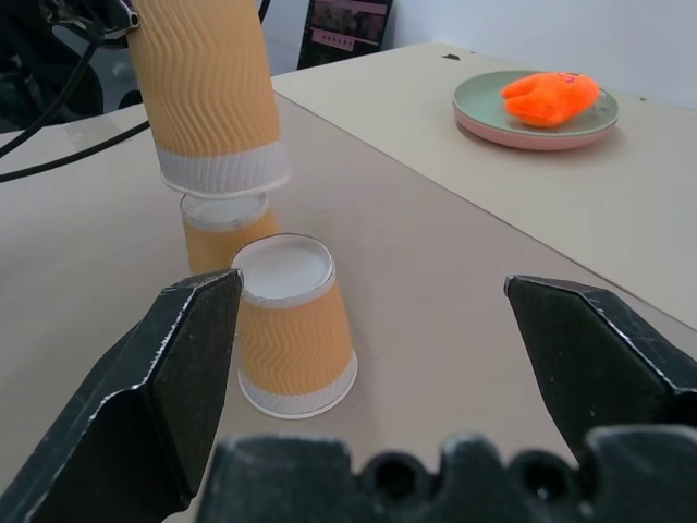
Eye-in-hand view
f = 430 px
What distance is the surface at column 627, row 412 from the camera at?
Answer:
around 6.4cm
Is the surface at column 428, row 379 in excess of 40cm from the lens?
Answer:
no
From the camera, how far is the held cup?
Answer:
around 19.5cm
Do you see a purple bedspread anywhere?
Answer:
no
